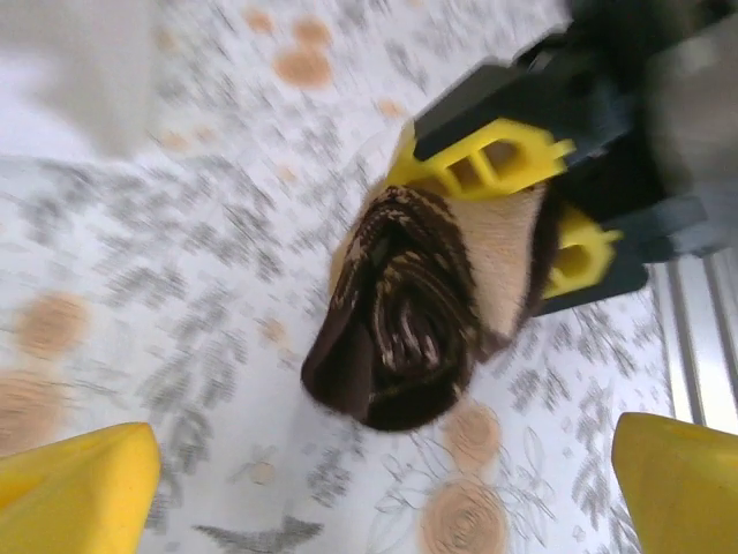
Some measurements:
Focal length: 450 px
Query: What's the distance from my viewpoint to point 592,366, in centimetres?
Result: The camera is 24 centimetres from point 592,366.
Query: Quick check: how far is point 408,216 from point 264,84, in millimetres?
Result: Estimated: 233 millimetres.
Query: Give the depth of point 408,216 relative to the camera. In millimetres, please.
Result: It's roughly 106 millimetres from the lens.
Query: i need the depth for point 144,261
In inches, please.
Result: Close to 9 inches.
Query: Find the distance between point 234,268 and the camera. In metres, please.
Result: 0.23 metres from the camera.
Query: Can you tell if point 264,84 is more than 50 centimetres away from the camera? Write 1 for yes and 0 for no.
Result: 0
